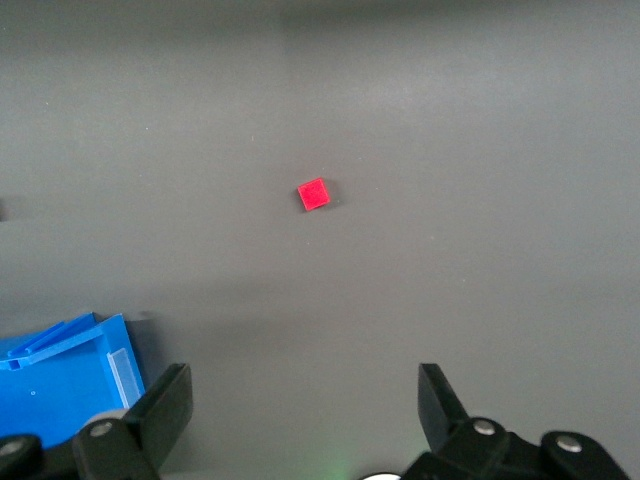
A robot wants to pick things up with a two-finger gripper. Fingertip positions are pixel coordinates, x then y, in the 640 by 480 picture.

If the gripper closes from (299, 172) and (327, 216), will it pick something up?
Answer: Yes

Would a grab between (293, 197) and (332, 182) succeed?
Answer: Yes

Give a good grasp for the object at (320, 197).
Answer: [[296, 201], [332, 186]]

